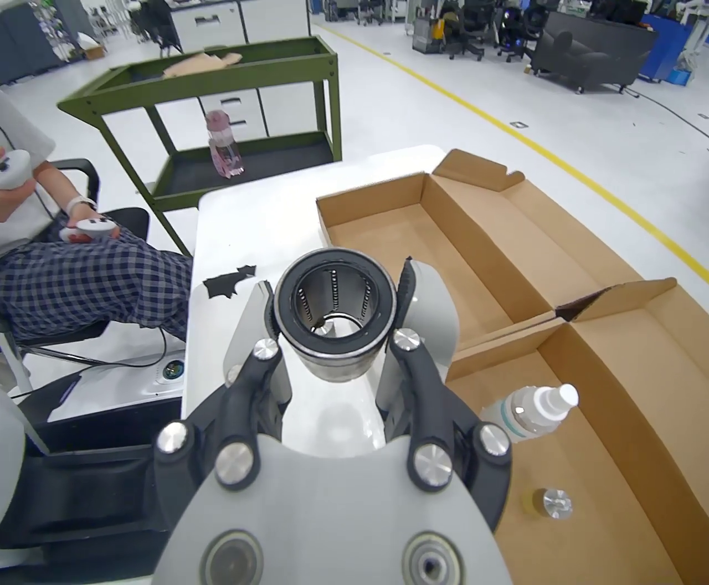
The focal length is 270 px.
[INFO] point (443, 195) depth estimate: 44 cm
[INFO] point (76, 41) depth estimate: 389 cm
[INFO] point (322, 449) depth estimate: 29 cm
